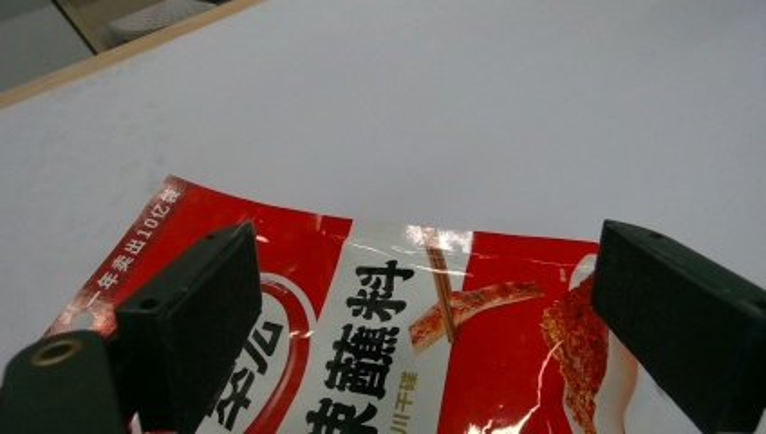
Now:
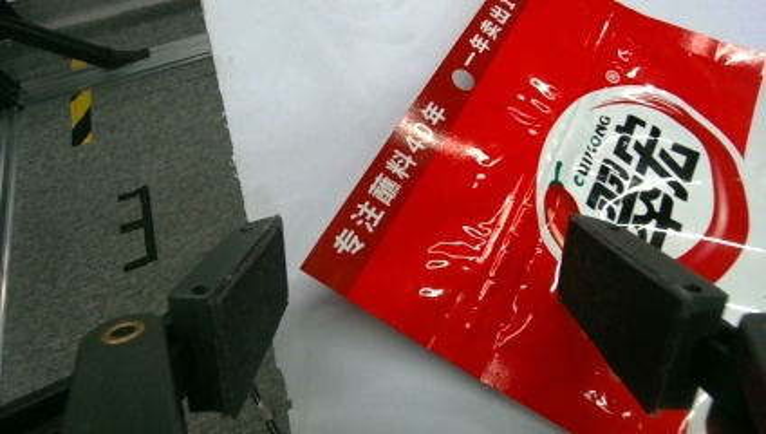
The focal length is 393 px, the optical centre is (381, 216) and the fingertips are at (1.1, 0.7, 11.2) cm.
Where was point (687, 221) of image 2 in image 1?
[257, 394]
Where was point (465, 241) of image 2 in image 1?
out of view
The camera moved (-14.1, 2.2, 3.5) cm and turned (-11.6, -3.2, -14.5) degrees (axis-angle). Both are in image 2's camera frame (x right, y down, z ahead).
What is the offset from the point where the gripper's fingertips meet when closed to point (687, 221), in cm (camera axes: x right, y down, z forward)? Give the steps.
Match in image 1: (257, 394)
Lens distortion: small
Corrected for the turn = (257, 394) rotated by (11.6, 3.2, 14.5) degrees = (259, 273)
Disparity in x = 259 - 687 = -428 px
Pixels from centre = 259 - 381 = -122 px
Depth = (focal length * move right - pixels from centre * move ahead) / disparity = (393 * (-14.1) - (-122) * 3.5) / (-428) = (-5541.3 - (-427)) / (-428) = -5114.3 / (-428) = 11.9 cm
Right of the camera = (x - centre x) * depth / focal length = (687 - 381) * 11.9 / 393 = 9.3 cm
Down from the camera = (y - centre y) * depth / focal length = (221 - 216) * 11.9 / 393 = 0.2 cm
Offset = (right, down, depth) - fingertips = (9.3, 0.2, 11.9) - (1.1, 0.7, 11.2) = (8.2, -0.5, 0.7) cm
Would closing now pinch that exact spot? no
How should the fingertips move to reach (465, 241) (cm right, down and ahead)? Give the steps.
Match in image 1: out of view, so can't triangulate
Estimated depth: about 11.3 cm
Right of the camera = (x - centre x) * depth / focal length = (465 - 381) * 11.3 / 393 = 2.4 cm
Down from the camera = (y - centre y) * depth / focal length = (241 - 216) * 11.3 / 393 = 0.7 cm
Offset = (right, down, depth) - fingertips = (2.4, 0.7, 11.3) - (1.1, 0.7, 11.2) = (1.3, 0.0, 0.1) cm
Would closing now pinch that exact spot? yes
